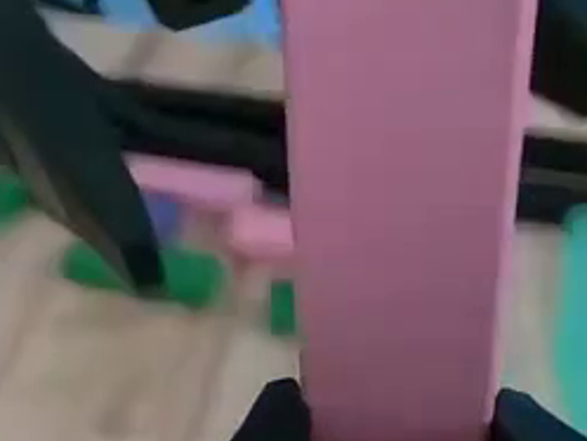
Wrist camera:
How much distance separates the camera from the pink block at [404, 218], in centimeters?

8.5 cm.

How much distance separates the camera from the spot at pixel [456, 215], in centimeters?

8.3 cm.

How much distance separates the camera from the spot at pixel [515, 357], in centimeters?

35.0 cm.

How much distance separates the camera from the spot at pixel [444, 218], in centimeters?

8.4 cm.

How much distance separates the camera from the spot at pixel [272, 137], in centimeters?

46.2 cm.

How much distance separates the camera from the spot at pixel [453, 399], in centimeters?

9.3 cm.

